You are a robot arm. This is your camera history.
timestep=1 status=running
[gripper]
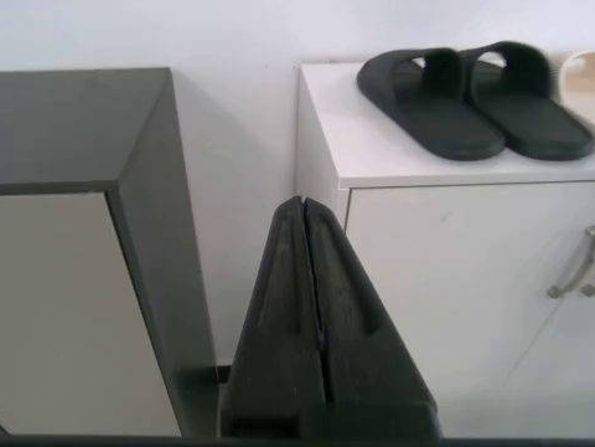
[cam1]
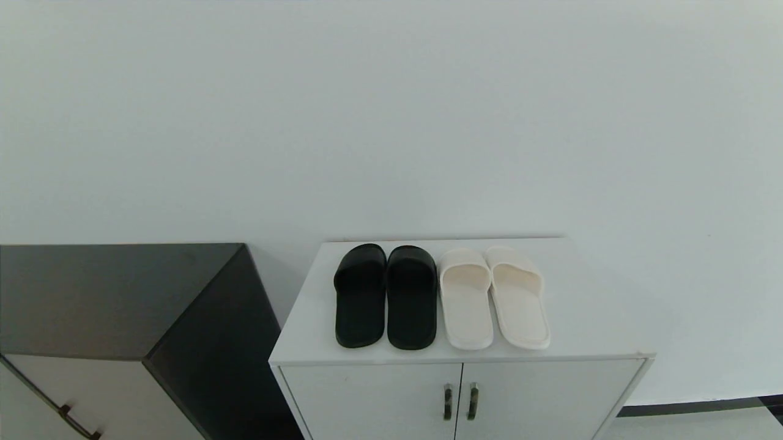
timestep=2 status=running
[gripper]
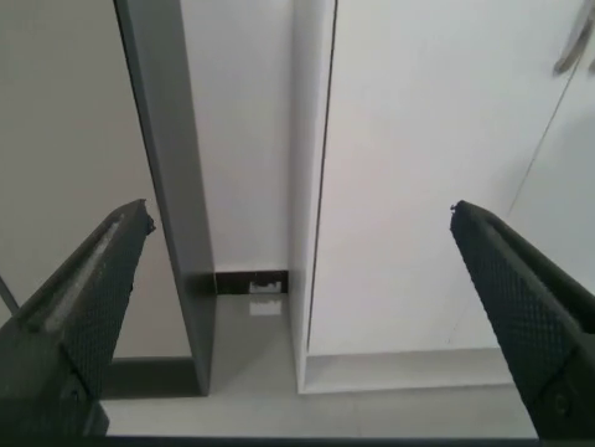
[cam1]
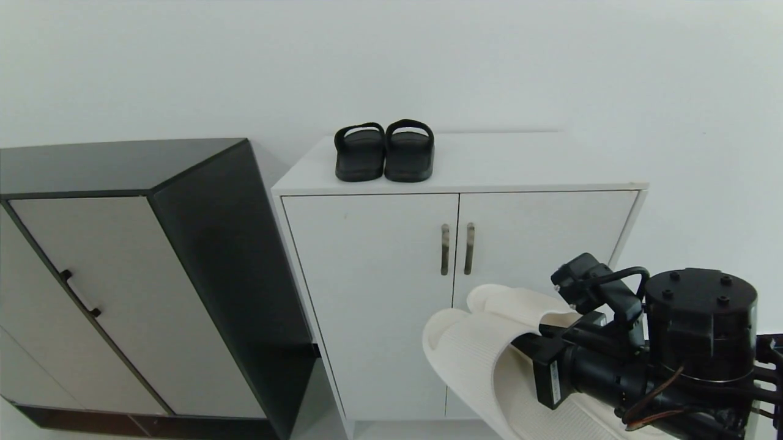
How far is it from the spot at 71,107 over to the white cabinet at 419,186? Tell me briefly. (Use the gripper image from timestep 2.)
Around 16.7 in, point to point.

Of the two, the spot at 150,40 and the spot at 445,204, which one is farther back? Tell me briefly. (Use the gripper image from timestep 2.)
Probably the spot at 445,204.

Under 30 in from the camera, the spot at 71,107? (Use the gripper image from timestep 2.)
Yep

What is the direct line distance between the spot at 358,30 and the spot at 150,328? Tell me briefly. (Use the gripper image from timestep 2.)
I'd say 21.5 in.

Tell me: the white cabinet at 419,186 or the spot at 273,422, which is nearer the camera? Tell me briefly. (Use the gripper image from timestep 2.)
The white cabinet at 419,186 is closest.

